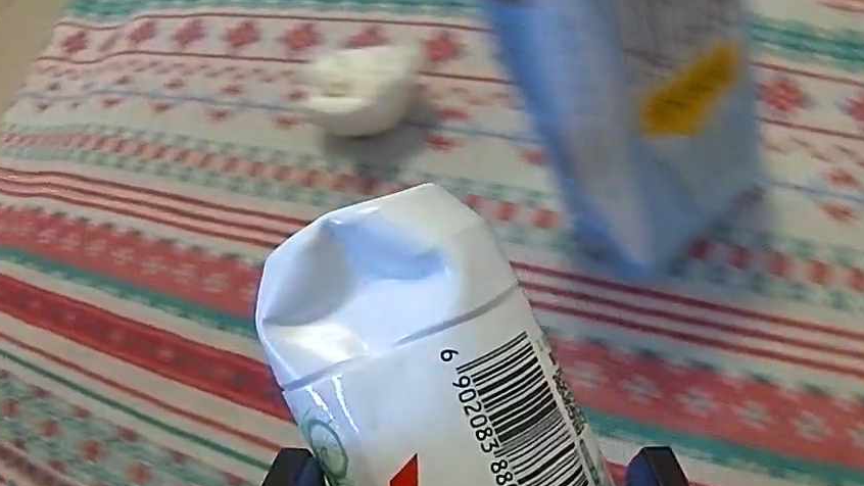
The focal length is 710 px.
* **which farther the crumpled tissue at (365, 91) or the dented white bottle at (467, 464):** The crumpled tissue.
* **the crumpled tissue at (365, 91) breadth:** 3.7cm.
* **dist the dented white bottle at (467, 464) to the pale blue carton at (610, 4):** 7.8cm.
